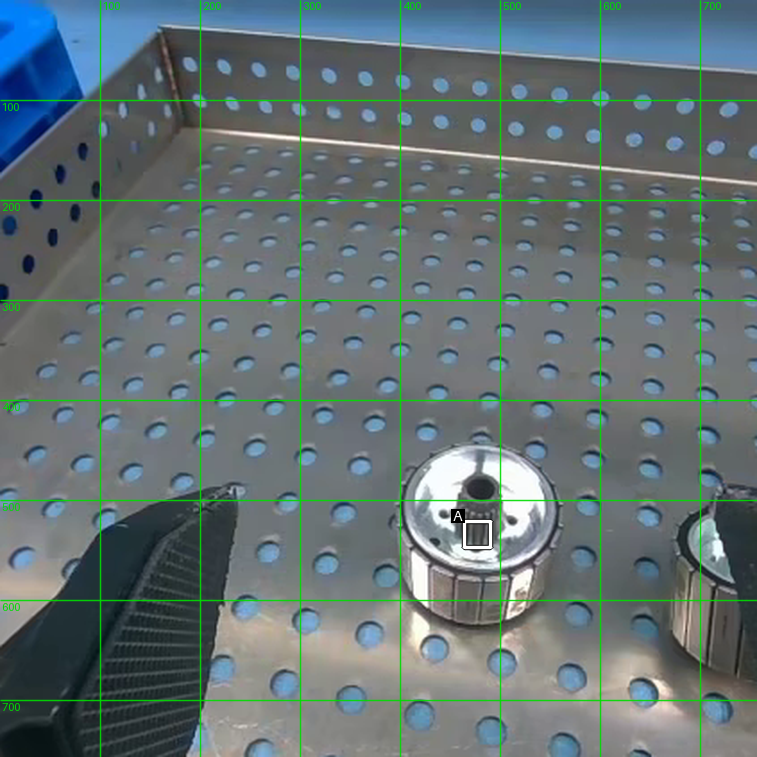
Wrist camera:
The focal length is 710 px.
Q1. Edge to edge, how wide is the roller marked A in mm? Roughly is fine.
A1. about 40mm

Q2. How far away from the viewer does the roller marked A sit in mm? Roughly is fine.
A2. about 174mm

